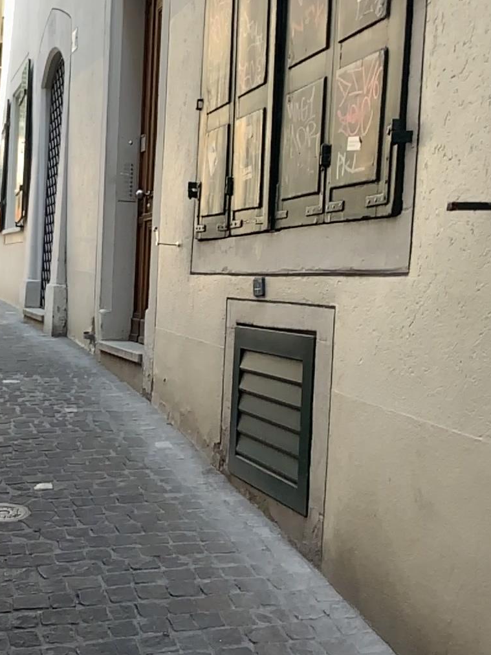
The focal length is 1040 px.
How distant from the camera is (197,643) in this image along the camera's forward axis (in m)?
2.92

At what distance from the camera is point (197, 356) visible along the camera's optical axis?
4.91 m

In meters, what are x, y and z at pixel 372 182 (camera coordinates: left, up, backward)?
(-0.38, 0.44, -3.16)

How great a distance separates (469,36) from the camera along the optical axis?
8.55ft

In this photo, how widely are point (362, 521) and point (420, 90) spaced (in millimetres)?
1279

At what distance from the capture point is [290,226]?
3.85 m

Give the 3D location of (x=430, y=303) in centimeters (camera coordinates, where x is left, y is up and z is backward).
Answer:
(-49, 6, -279)

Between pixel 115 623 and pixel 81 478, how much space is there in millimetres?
1314

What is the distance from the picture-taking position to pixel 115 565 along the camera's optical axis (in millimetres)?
3414

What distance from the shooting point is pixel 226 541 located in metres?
3.68

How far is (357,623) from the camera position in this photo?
3.10m

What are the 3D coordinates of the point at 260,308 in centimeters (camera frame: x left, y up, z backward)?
(-6, 8, -410)

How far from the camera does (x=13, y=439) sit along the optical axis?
4.75 meters

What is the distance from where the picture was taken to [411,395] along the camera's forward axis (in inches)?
114
